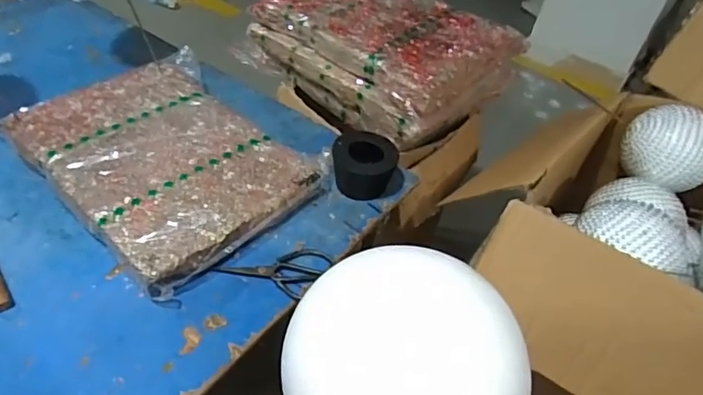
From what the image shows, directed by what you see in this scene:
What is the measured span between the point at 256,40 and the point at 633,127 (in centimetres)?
93.2

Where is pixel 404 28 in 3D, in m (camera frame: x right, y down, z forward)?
(0.117, -0.384, 1.209)

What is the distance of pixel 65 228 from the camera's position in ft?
2.768

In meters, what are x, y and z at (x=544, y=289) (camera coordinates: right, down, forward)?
(0.342, 0.166, 0.955)

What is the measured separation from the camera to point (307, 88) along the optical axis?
1.290 meters

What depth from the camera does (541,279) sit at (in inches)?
37.63

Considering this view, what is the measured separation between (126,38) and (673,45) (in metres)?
1.383

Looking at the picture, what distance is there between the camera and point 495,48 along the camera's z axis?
1210mm

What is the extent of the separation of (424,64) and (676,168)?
632 millimetres

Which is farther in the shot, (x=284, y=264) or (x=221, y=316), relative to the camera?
(x=284, y=264)

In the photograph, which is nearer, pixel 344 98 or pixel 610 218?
pixel 610 218

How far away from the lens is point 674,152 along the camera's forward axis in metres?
1.233

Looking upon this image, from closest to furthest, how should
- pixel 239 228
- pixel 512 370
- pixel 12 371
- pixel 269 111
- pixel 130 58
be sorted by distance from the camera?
pixel 512 370 < pixel 12 371 < pixel 239 228 < pixel 269 111 < pixel 130 58

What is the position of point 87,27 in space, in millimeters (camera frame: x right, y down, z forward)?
(-693, -445, 1335)

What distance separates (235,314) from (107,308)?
0.624 feet

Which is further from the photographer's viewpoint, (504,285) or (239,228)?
(504,285)

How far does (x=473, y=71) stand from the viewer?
3.696ft

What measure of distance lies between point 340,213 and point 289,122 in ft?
0.951

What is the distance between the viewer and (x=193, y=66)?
117.6 cm

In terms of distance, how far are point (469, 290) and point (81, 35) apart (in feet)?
4.256

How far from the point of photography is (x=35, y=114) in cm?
98.6

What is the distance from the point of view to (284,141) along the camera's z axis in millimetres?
1063

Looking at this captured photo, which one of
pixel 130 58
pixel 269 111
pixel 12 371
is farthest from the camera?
pixel 130 58
